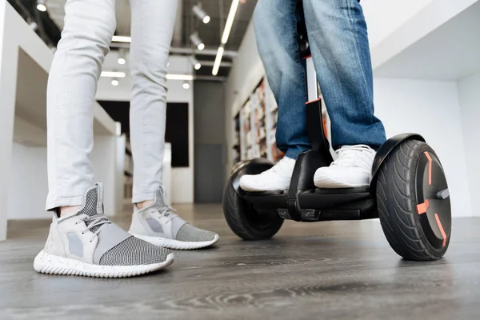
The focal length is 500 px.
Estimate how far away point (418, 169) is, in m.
1.07
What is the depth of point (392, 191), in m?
1.06
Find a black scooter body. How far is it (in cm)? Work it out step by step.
Position in the image: (310, 194)
Edge pixels: (238, 194), (424, 140)
Apparent size = √((424 − 238)² + (194 − 140)²) = 194 px
Physical size ≈ 48.4 cm
Distance = focal length × physical size / apparent size = 500 × 48.4 / 194 = 124.7 cm
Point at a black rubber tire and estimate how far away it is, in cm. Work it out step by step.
Position in the image: (404, 204)
Edge pixels: (398, 146), (412, 258)
Apparent size = √((412 − 398)² + (258 − 146)²) = 113 px
Physical size ≈ 23.7 cm
Distance = focal length × physical size / apparent size = 500 × 23.7 / 113 = 104.9 cm
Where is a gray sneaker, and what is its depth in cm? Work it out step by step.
Position in the image: (98, 246)
Edge pixels: (48, 238), (173, 258)
Apparent size = √((173 − 48)² + (258 − 238)²) = 127 px
Physical size ≈ 25.5 cm
Distance = focal length × physical size / apparent size = 500 × 25.5 / 127 = 100.4 cm
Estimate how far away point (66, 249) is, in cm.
102.4
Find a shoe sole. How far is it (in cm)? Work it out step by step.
Position in the image: (90, 268)
Edge pixels: (34, 265), (171, 263)
Apparent size = √((171 − 34)² + (265 − 263)²) = 137 px
Physical size ≈ 27.7 cm
Distance = focal length × physical size / apparent size = 500 × 27.7 / 137 = 101.1 cm
